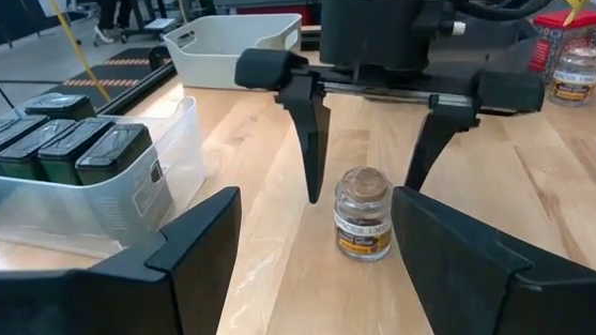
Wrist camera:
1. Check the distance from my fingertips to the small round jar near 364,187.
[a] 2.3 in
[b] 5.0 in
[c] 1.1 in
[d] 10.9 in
b
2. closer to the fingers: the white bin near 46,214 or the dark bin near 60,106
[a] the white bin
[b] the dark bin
a
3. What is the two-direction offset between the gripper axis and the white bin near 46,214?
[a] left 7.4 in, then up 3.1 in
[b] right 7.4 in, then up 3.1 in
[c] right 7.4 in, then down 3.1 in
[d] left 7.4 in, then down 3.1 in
d
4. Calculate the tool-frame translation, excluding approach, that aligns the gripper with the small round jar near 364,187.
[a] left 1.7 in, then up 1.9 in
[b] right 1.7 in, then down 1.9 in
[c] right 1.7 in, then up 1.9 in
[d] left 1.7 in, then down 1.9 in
b
